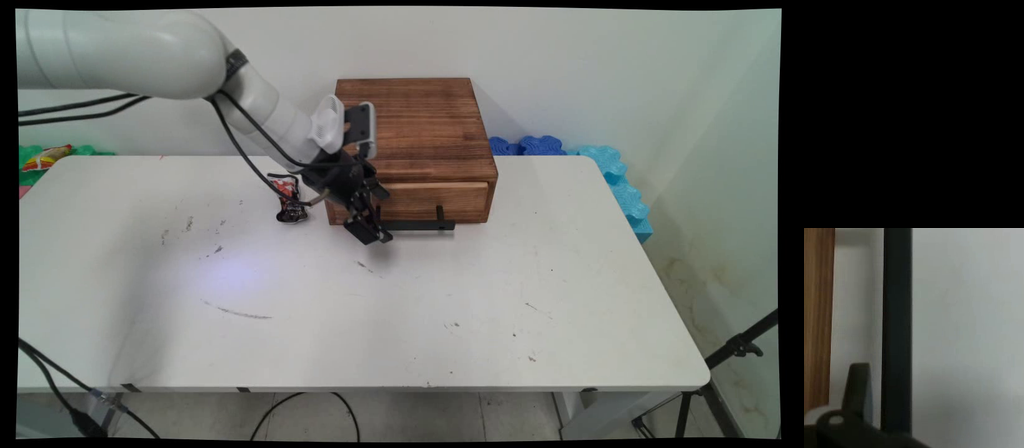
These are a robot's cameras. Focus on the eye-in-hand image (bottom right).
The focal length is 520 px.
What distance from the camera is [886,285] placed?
262mm

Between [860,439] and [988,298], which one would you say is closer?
[860,439]

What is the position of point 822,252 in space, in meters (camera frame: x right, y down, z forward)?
(-0.052, -0.049, 0.297)

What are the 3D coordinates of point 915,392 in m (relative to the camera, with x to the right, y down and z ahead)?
(0.001, 0.033, 0.319)

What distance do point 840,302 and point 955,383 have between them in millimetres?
89

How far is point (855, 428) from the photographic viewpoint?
0.131 meters

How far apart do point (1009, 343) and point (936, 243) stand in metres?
0.079

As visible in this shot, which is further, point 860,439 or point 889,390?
point 889,390

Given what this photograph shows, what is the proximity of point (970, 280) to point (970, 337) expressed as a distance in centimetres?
3.7

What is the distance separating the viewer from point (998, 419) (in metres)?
0.312

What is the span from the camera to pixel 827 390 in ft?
1.034

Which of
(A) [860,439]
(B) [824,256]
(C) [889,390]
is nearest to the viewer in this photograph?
(A) [860,439]

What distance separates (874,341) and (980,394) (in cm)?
7.2

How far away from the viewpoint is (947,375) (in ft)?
1.047

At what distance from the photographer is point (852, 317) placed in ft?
1.078

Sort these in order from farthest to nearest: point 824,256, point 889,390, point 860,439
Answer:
point 824,256, point 889,390, point 860,439

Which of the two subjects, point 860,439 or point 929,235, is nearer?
point 860,439

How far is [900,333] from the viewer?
257 mm

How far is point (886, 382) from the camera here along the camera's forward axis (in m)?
0.254

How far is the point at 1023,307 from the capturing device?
0.322 metres

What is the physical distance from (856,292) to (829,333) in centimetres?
3.2

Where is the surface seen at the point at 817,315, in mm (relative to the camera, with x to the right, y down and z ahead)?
(-52, -12, 281)

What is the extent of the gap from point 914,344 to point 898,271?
0.236ft
